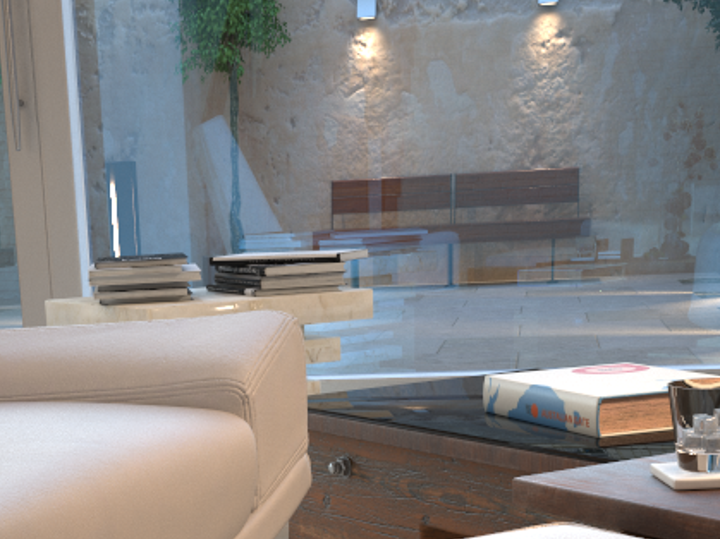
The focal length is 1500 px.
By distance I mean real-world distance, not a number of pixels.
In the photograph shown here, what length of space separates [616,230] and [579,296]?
6.8 inches

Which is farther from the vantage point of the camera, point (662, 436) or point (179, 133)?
point (179, 133)

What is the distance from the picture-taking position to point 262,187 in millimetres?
4042

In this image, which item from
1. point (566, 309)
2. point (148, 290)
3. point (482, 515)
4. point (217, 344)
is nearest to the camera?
point (217, 344)

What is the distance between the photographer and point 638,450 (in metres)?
1.98

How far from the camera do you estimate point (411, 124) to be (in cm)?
399

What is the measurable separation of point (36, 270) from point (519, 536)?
3061mm

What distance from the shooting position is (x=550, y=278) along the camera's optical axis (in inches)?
156

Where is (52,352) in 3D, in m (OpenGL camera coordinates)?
(-0.41, -0.10, -2.05)

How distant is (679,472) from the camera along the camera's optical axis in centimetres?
152

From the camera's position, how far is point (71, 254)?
404 centimetres

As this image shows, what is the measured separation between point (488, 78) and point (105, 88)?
3.17 feet

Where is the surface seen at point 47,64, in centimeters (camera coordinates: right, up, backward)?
(-80, 51, -402)

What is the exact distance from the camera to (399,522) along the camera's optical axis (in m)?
2.37

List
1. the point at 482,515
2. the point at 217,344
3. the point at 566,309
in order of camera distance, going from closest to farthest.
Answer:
the point at 217,344
the point at 482,515
the point at 566,309

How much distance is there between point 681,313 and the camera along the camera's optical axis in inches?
155

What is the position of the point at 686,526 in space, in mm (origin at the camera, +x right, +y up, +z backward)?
(296, -228, -1380)

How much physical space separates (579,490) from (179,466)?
18.1 inches

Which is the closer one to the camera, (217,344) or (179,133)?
(217,344)

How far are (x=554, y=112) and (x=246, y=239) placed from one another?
812 millimetres

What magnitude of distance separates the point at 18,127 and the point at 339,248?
871 millimetres

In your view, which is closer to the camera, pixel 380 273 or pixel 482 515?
pixel 482 515

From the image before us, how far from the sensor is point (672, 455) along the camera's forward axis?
1.69 metres
